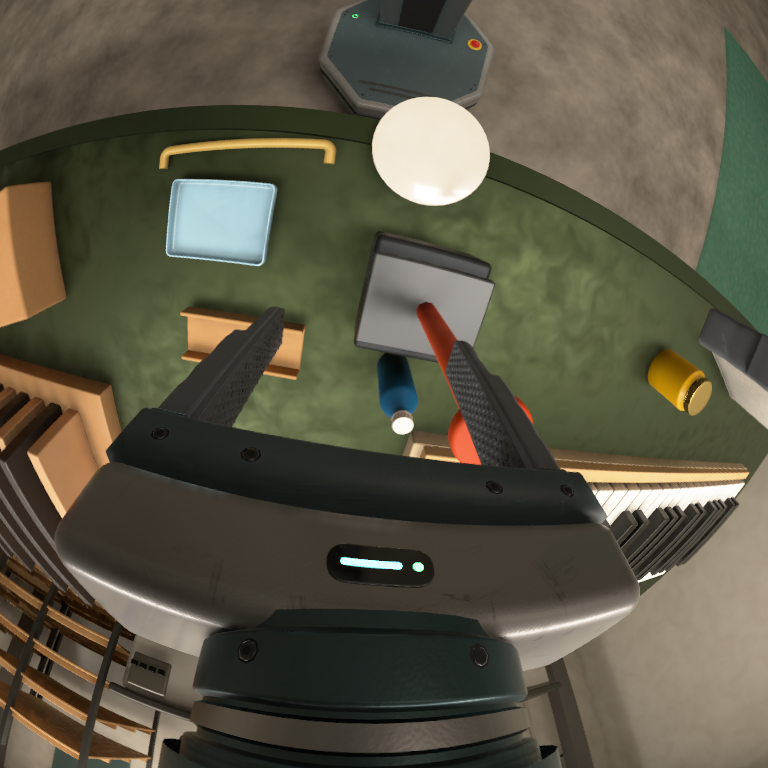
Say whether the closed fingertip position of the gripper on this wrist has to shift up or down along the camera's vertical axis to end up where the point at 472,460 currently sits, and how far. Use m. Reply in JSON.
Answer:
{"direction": "down", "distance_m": 0.075}

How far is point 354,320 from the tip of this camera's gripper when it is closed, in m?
0.349

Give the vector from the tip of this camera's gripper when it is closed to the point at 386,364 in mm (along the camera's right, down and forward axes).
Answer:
(14, -4, 328)

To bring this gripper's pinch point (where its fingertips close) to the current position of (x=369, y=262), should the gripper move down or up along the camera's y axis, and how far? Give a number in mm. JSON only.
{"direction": "up", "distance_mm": 144}

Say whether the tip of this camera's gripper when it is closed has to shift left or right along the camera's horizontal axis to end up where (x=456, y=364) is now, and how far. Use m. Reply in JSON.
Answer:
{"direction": "right", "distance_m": 0.053}

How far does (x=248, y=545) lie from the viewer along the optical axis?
0.049 m

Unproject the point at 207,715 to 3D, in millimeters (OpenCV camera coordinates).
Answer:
(-25, 46, 25)

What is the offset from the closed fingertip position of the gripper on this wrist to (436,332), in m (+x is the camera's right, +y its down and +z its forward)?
(0.061, -0.023, 0.113)

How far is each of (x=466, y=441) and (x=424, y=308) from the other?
23.3cm

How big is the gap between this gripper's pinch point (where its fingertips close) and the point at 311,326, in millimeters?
363

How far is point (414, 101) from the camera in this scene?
0.349 m

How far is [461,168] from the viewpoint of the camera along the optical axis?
400mm

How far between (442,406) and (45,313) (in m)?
0.925

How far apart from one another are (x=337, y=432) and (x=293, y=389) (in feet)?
0.413

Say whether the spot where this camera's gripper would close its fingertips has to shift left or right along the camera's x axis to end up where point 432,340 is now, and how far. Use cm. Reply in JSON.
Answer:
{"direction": "right", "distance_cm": 5.7}

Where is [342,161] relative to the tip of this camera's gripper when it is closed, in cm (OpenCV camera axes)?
(-5.2, -30.2, 21.1)

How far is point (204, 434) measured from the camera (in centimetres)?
7.1

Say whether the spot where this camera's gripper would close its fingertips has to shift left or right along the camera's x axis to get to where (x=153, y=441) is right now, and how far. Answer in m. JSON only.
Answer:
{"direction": "left", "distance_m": 0.044}

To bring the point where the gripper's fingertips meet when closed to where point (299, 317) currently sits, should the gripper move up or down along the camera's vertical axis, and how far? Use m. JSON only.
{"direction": "up", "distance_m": 0.083}

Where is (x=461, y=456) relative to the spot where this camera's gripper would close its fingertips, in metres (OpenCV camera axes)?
(0.057, 0.071, -0.009)
